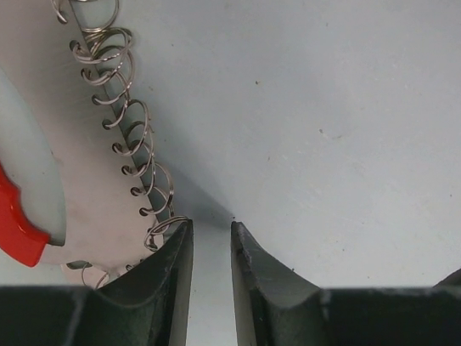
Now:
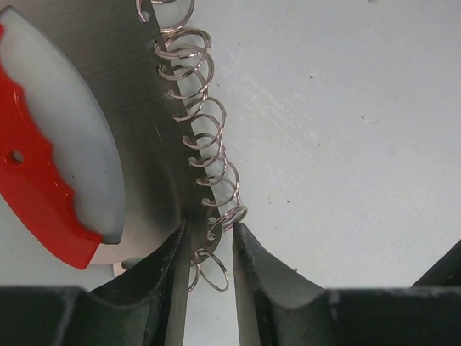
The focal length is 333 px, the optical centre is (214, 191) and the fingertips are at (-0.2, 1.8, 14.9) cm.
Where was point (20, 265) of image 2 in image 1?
out of view
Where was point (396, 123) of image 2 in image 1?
[364, 139]
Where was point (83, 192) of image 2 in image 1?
[26, 192]
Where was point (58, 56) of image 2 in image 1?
out of view
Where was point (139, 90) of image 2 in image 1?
[68, 95]
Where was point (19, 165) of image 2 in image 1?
out of view
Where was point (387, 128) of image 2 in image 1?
[352, 145]
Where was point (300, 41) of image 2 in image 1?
[243, 41]
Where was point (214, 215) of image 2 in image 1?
[154, 223]
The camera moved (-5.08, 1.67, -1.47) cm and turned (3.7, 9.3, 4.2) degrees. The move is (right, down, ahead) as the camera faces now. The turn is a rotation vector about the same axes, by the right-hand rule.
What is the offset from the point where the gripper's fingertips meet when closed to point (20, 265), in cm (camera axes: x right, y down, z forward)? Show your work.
Match in image 1: out of view, so can't triangulate
Depth ≈ 15.6 cm
Right of the camera = (x − centre x) × depth ÷ focal length = (20 − 214) × 15.6 ÷ 333 = -9.1 cm
Down from the camera = (y − centre y) × depth ÷ focal length = (265 − 191) × 15.6 ÷ 333 = 3.5 cm
From the fingertips = (right, down, depth) − fingertips = (-9.1, 3.5, 15.6) − (-0.2, 1.8, 14.9) = (-8.9, 1.7, 0.7) cm
Would closing now pinch that exact spot? no
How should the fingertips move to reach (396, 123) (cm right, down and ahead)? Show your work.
Match in image 1: (364, 139)
Lens distortion: small
With the camera's turn undone = (364, 139) rotated by (-3.7, -9.3, -4.2) degrees = (299, 155)
Shift in x = 299 − 396 = -97 px
Pixels from centre = 299 − 214 = 85 px
Depth = (focal length × move right − pixels from centre × move ahead) ÷ shift = (333 × (-5.08) − 85 × (-1.47)) ÷ (-97) = (-1691.64 − (-124.95)) ÷ (-97) = -1566.69 ÷ (-97) = 16.2 cm
Right of the camera = (x − centre x) × depth ÷ focal length = (396 − 214) × 16.2 ÷ 333 = 8.9 cm
Down from the camera = (y − centre y) × depth ÷ focal length = (123 − 191) × 16.2 ÷ 333 = -3.3 cm
From the fingertips = (right, down, depth) − fingertips = (8.9, -3.3, 16.2) − (-0.2, 1.8, 14.9) = (9.1, -5.1, 1.3) cm
Would closing now pinch that exact spot? no
